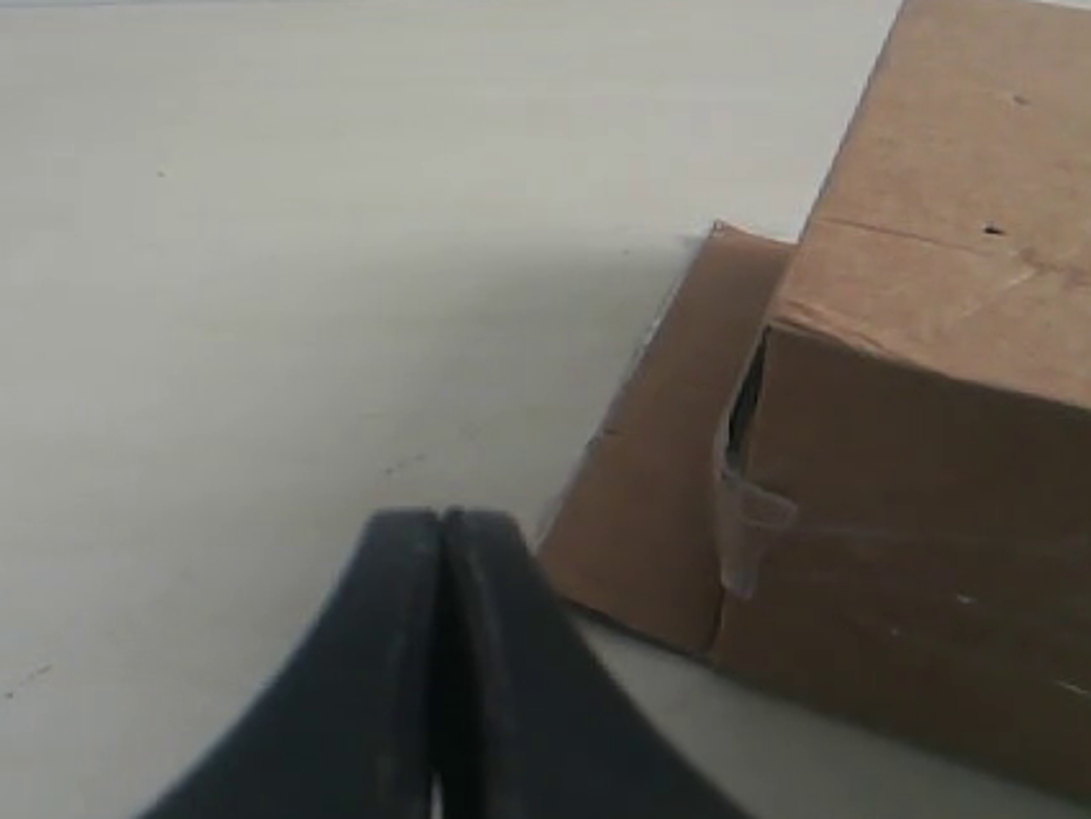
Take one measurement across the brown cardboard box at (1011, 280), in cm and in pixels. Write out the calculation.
Actual span ≈ 21.6 cm
Edge pixels: (985, 764), (1026, 3)
Span in the image = √((1026 - 985)² + (764 - 3)²) = 762 px
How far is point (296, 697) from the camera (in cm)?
8.3
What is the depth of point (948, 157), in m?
0.32
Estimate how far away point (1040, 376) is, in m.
0.25
